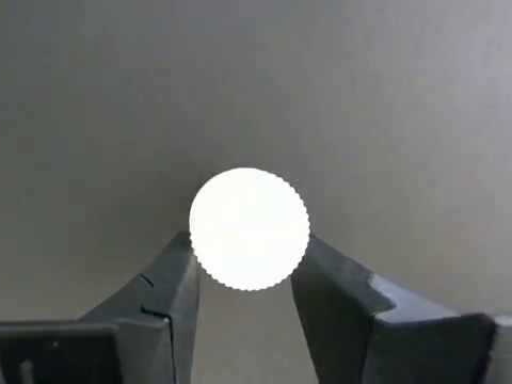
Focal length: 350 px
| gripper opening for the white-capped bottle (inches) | 1.2 |
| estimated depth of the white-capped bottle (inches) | 3.5 |
